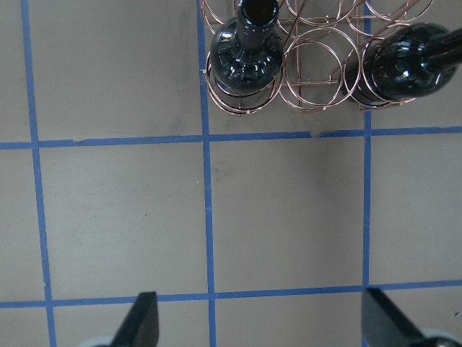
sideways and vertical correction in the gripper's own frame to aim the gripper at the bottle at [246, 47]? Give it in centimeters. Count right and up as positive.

(-0.1, 15.2)

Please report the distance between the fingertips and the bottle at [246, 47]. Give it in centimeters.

20.0

